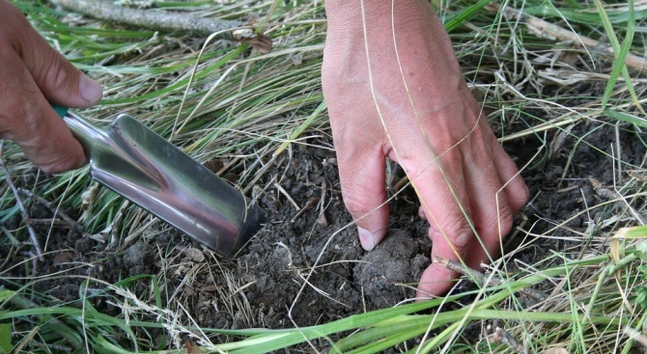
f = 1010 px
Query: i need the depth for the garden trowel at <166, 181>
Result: ~62.7 cm
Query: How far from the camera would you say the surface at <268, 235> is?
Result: ~62.4 cm
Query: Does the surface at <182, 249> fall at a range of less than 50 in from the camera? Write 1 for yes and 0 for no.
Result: 1
